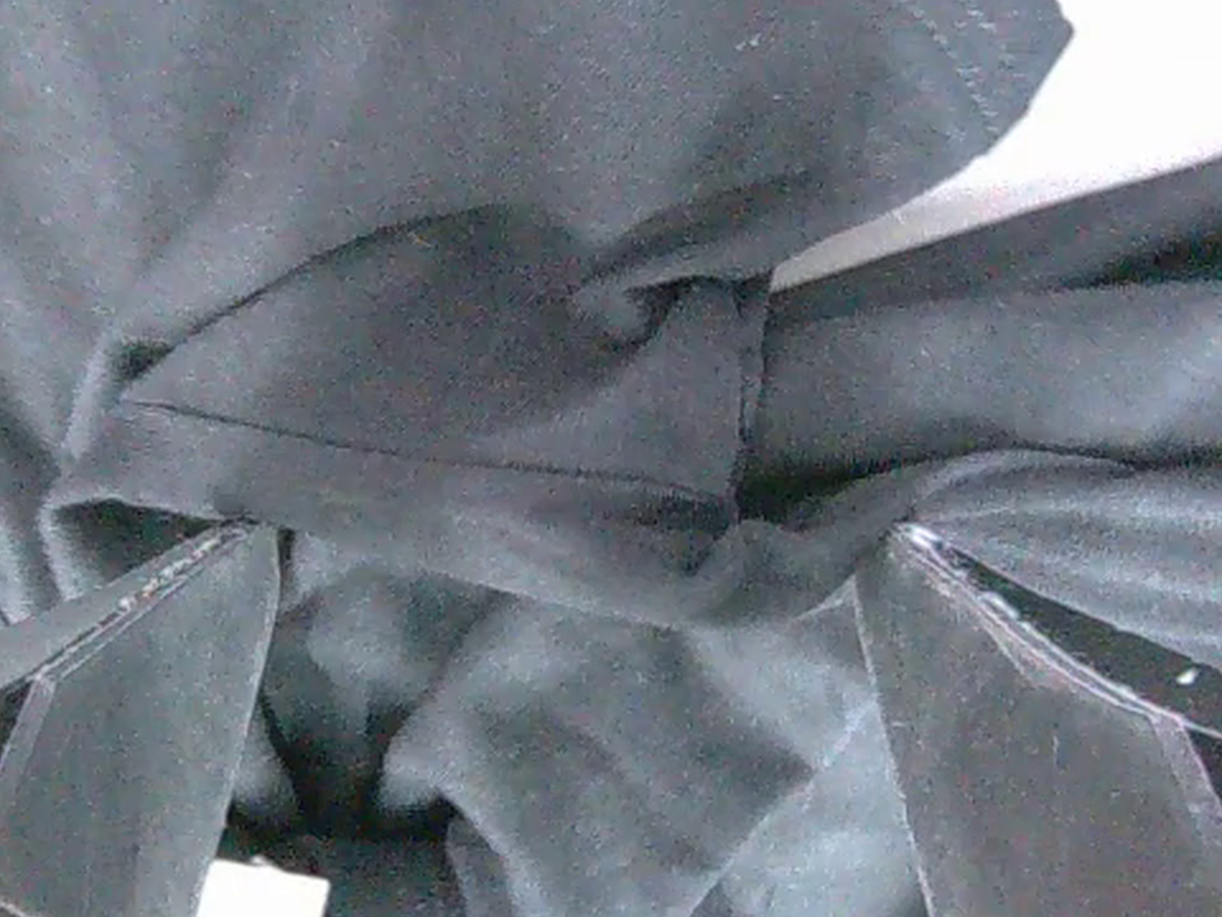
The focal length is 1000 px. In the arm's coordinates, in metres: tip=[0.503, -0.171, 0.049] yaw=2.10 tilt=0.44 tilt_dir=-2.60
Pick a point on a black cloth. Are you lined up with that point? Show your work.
Black cloth: at (327, 166)
Going straight down, the gripper lands at: (559, 537)
Gap right in the image ≈ -0.033 m
Gap up in the image ≈ 0.052 m
Image right, in the arm's axes = (cos(yaw), sin(yaw)) = (cos(2.10), sin(2.10)) = (-0.505, 0.863)
Image up, in the arm's axes = (-sin(yaw), cos(yaw)) = (-0.863, -0.505)
Move = gap right × image right + gap up × image up = -0.033 × (-0.505, 0.863) + 0.052 × (-0.863, -0.505) = (-0.028, -0.055) m
New position = tip + move = (0.503, -0.171) + (-0.028, -0.055) = (0.475, -0.226) m
Distance to move = √((-0.028)² + (-0.055)²) = 0.062 m
Lined up (within 0.02 m)? 0.062 ≥ 0.02, so no
